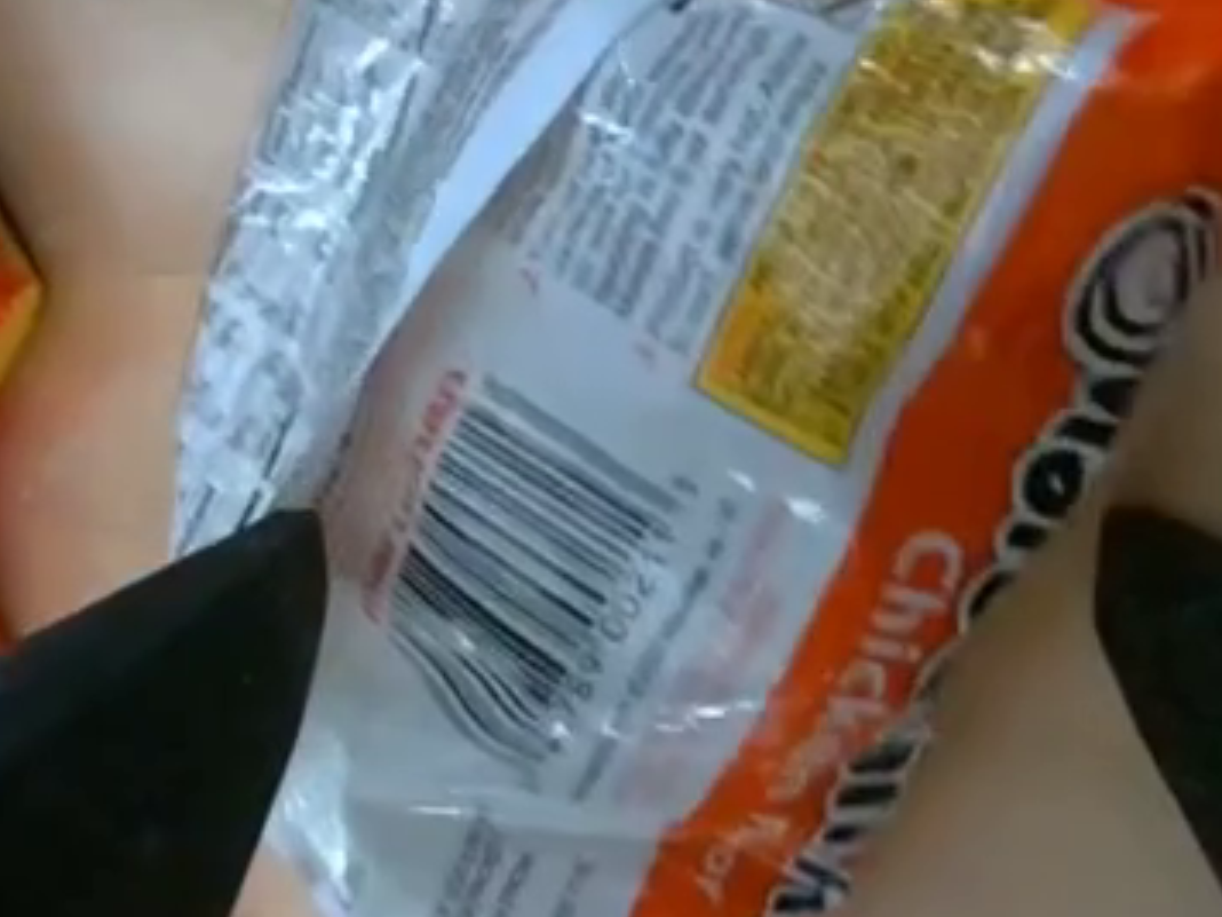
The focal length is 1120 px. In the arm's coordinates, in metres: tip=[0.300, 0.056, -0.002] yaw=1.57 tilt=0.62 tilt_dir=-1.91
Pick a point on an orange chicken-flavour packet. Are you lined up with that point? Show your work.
Orange chicken-flavour packet: at (732, 334)
Going straight down, the gripper lands at: (741, 551)
Gap right in the image ≈ 0.007 m
Gap up in the image ≈ 0.023 m
Image right, in the arm's axes = (cos(yaw), sin(yaw)) = (cos(1.57), sin(1.57)) = (0.001, 1.000)
Image up, in the arm's axes = (-sin(yaw), cos(yaw)) = (-1.000, 0.001)
Move = gap right × image right + gap up × image up = 0.007 × (0.001, 1.000) + 0.023 × (-1.000, 0.001) = (-0.023, 0.007) m
New position = tip + move = (0.300, 0.056) + (-0.023, 0.007) = (0.277, 0.063) m
Length of the move = √((-0.023)² + 0.007²) = 0.024 m
Lined up (within 0.02 m)? 0.024 ≥ 0.02, so no
